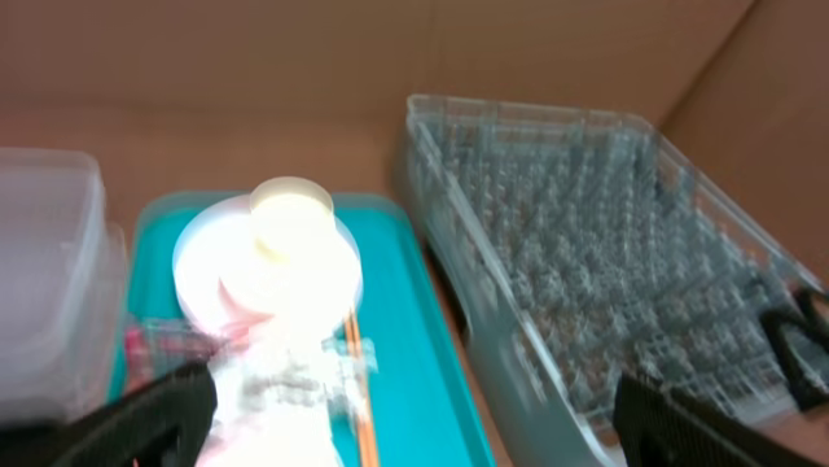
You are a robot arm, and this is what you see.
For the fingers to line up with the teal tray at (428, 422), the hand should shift 1 cm to the right.
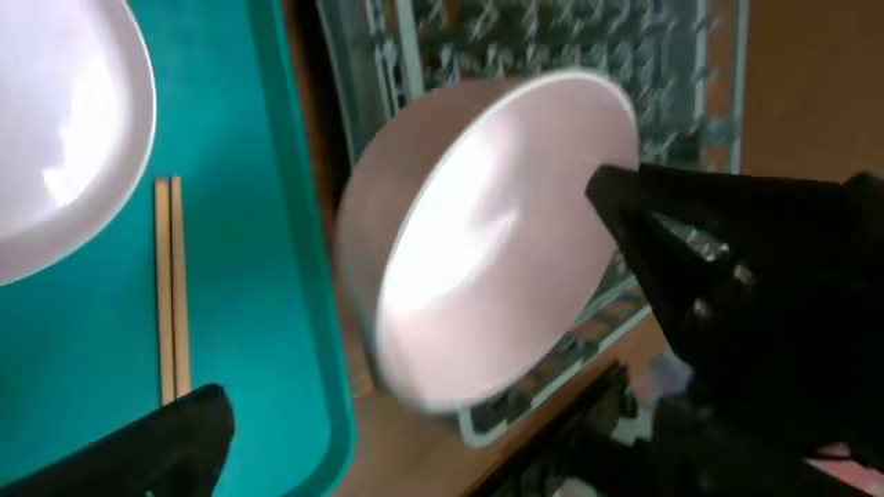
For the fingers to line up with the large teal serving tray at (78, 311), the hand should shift 19 cm to the left.
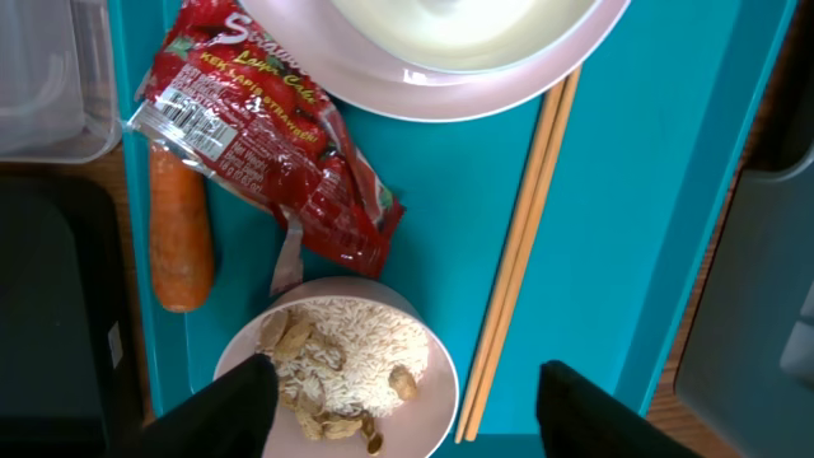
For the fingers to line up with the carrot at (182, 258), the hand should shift 10 cm to the left.
